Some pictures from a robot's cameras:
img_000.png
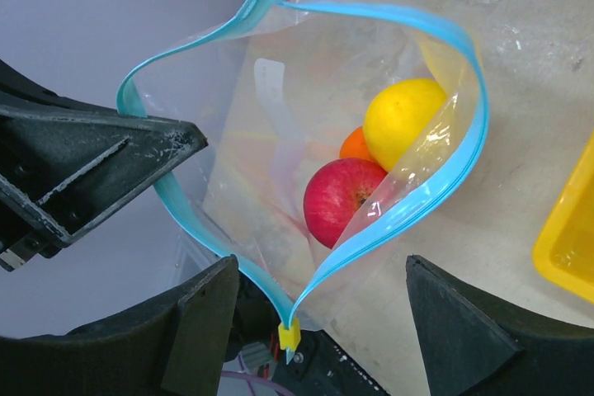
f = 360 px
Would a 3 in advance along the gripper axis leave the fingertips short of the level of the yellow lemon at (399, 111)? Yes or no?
yes
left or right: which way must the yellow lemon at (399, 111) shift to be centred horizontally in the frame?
left
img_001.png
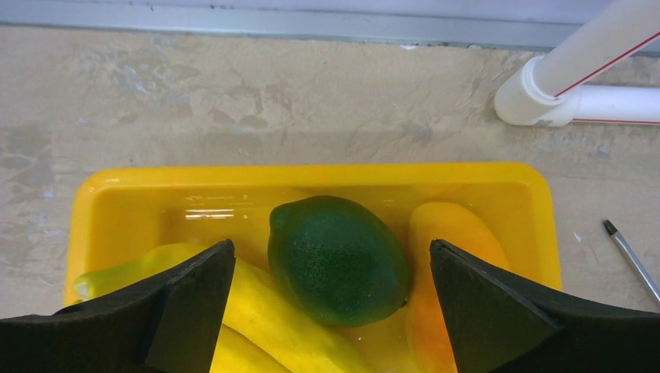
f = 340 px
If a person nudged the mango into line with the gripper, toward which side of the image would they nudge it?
left
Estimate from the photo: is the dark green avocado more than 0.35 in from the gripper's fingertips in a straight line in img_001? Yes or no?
yes
